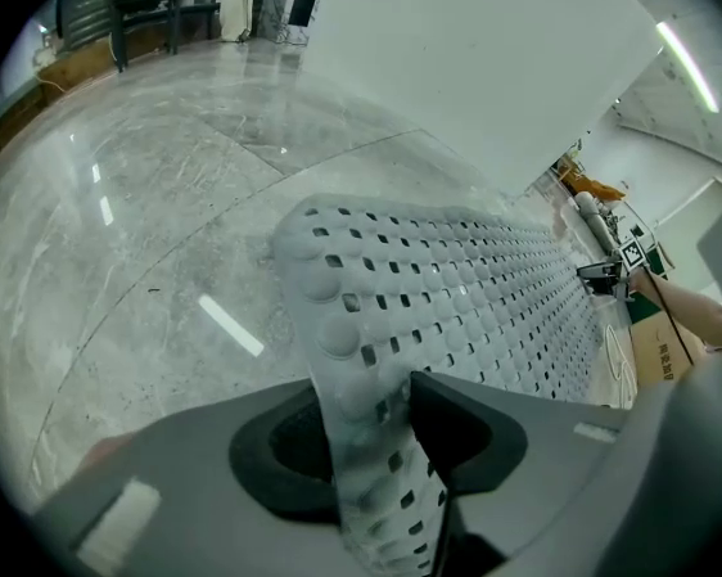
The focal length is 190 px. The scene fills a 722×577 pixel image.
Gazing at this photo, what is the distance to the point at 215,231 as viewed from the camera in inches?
5.44

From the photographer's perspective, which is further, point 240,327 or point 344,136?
point 344,136

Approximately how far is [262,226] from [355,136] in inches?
9.11

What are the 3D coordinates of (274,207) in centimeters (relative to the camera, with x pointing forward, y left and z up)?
(16.3, 8.0, 7.3)

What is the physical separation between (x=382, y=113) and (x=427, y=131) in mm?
120

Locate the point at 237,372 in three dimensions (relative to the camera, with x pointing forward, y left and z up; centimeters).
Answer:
(10.8, 7.8, -5.2)

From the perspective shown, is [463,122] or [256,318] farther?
[463,122]

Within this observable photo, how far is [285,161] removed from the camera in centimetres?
19.4

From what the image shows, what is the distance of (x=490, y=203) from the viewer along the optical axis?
1.025 feet

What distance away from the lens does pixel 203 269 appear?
0.410ft

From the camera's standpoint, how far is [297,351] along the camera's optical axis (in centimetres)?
12.3

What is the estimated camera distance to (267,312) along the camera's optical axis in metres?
0.128

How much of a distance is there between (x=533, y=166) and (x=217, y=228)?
1.909ft

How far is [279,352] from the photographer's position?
0.394ft

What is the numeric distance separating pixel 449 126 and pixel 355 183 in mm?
360

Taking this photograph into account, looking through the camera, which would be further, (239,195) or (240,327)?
(239,195)

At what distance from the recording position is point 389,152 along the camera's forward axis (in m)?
0.269

